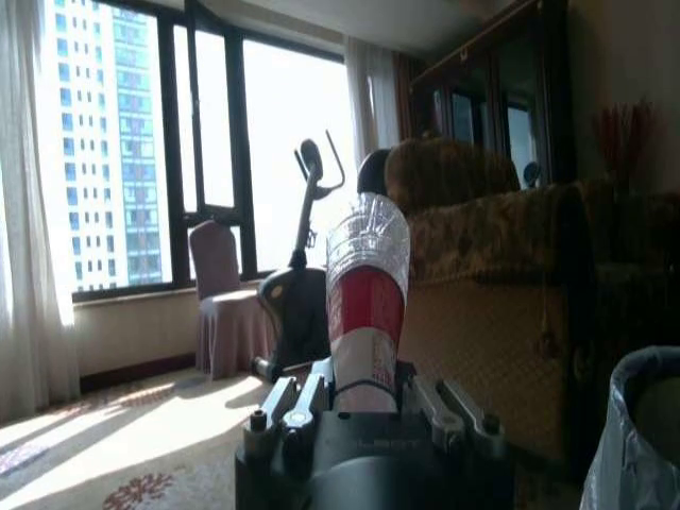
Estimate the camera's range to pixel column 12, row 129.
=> 226cm
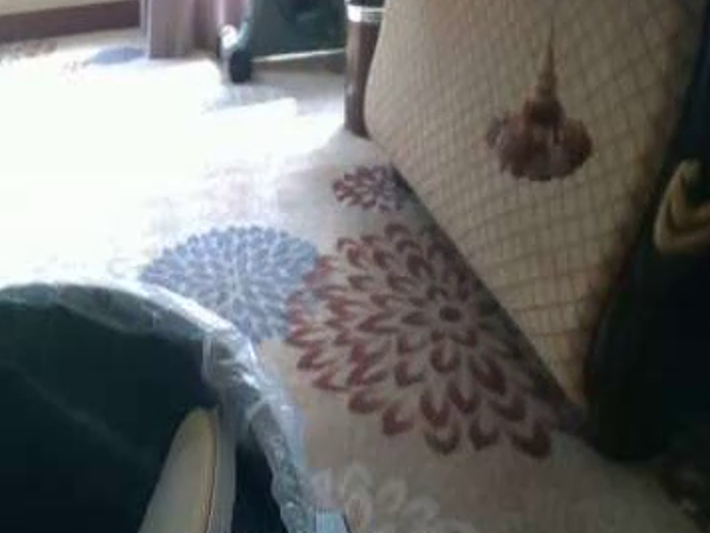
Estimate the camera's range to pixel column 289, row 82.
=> 219cm
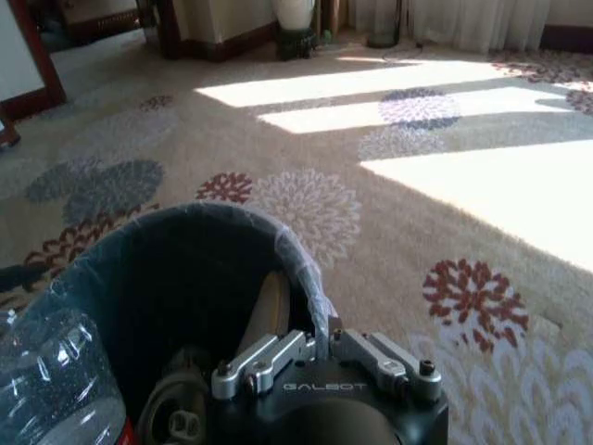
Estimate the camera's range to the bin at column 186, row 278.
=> 26cm
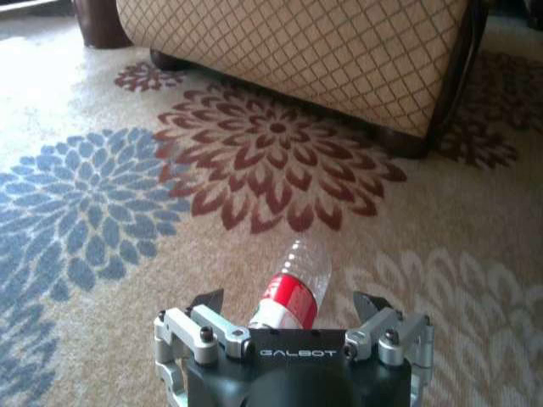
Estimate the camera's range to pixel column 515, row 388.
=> 31cm
